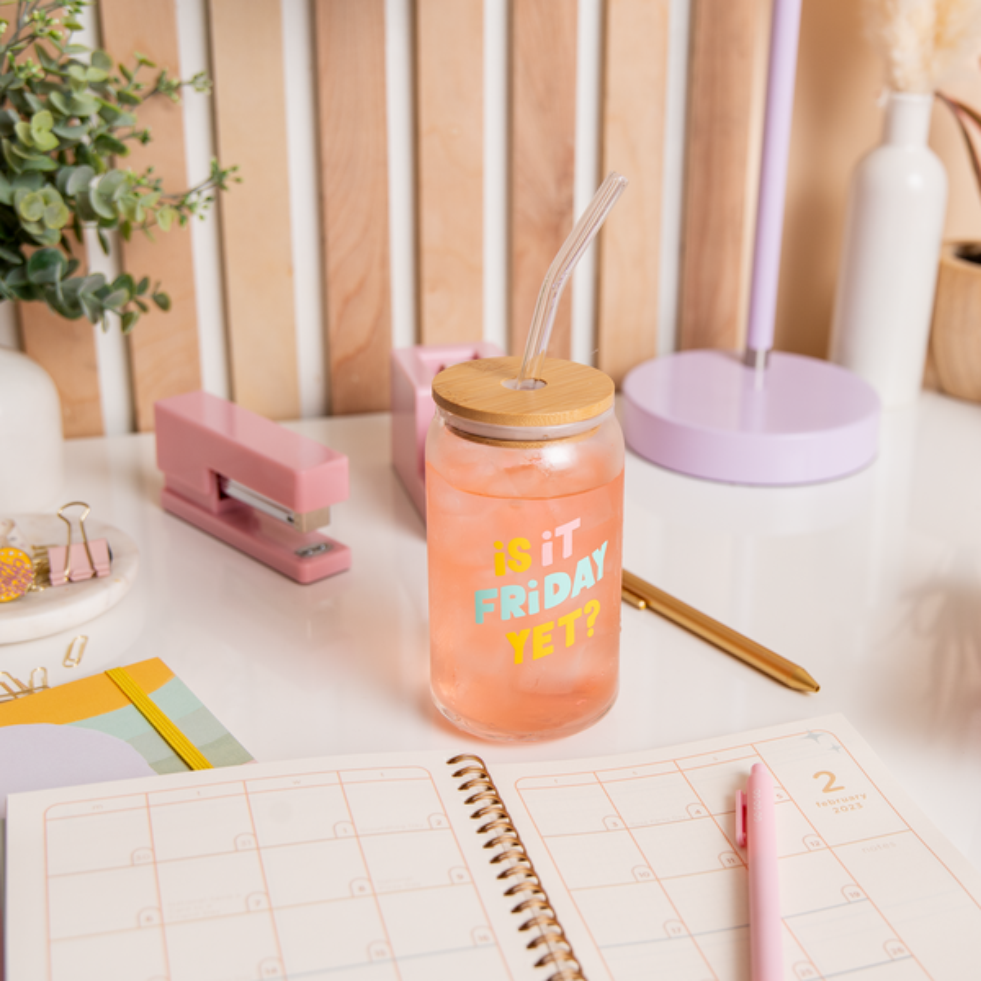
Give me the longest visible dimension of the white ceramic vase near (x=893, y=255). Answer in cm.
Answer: 18.1
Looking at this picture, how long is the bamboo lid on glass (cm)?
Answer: 6.4
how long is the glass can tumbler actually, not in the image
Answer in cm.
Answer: 14.1
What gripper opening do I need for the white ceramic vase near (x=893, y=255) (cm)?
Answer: 5.3
